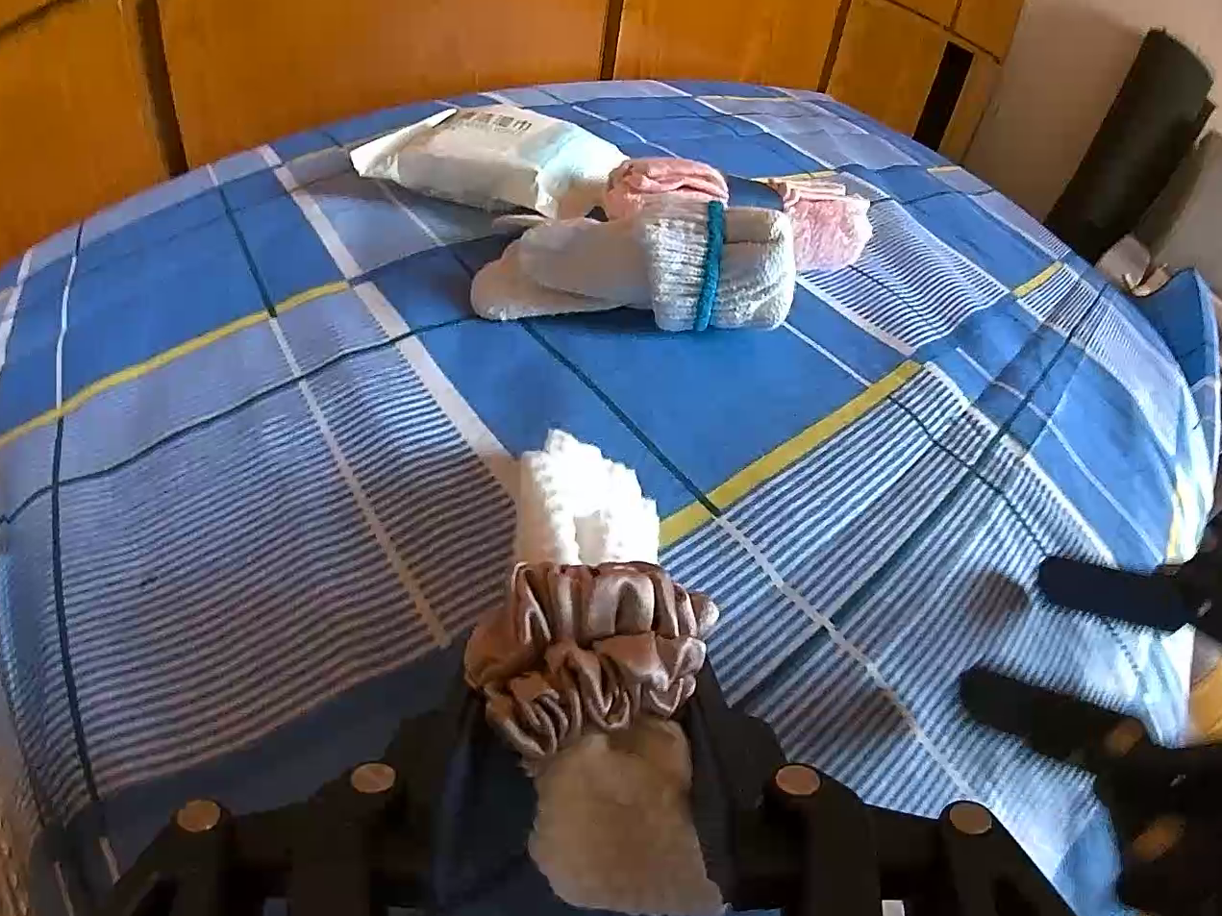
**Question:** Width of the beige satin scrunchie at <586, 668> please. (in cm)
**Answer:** Approximately 2.9 centimeters

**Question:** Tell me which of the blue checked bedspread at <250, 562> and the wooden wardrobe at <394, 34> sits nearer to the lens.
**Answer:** The blue checked bedspread

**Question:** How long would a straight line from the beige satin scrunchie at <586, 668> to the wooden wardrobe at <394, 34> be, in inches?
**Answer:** Approximately 18.1 inches

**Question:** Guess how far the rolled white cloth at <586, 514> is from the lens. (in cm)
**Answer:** Approximately 12.8 centimeters

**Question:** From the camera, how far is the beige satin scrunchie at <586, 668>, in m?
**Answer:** Approximately 0.092 meters

